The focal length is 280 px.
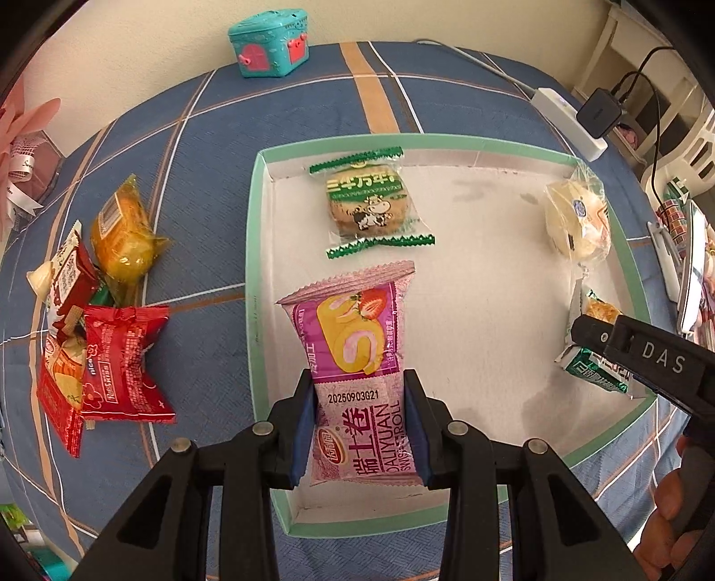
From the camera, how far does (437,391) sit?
14.5 cm

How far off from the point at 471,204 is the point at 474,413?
0.142 metres

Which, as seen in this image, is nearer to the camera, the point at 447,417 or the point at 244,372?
the point at 447,417

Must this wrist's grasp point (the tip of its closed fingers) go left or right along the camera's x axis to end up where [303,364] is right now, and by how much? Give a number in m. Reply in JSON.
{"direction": "left", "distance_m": 0.029}

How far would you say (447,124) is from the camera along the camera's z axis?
204 millimetres

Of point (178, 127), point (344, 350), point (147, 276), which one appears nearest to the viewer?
point (344, 350)

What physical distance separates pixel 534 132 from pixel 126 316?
416 millimetres

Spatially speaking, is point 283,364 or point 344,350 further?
point 283,364

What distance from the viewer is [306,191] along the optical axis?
7.00 inches

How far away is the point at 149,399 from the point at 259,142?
0.212 m

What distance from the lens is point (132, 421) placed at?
0.446ft

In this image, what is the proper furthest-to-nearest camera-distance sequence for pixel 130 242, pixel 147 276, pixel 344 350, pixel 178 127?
pixel 178 127 > pixel 147 276 > pixel 130 242 > pixel 344 350

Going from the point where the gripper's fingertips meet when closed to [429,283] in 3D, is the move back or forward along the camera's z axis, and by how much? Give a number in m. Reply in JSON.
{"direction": "forward", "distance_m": 0.031}

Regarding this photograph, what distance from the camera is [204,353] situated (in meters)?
0.152

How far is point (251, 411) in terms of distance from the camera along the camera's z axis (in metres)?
0.143

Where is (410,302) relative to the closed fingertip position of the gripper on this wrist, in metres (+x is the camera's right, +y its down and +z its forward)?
(0.032, -0.037, 0.028)

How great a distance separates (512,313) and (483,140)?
132 mm

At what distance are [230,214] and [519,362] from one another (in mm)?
220

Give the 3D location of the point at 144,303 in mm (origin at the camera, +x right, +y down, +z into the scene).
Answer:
(-157, -3, 160)

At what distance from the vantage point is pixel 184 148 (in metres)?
0.198

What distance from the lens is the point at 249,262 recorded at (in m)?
0.136

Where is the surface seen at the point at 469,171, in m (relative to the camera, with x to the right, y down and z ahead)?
(0.090, -0.108, 0.187)

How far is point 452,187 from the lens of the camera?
0.596 ft

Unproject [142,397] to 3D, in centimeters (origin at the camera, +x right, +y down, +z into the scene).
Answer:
(-12.6, 5.4, 12.0)

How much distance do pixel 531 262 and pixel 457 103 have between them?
187mm

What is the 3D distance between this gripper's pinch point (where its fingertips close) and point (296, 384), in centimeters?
3.7
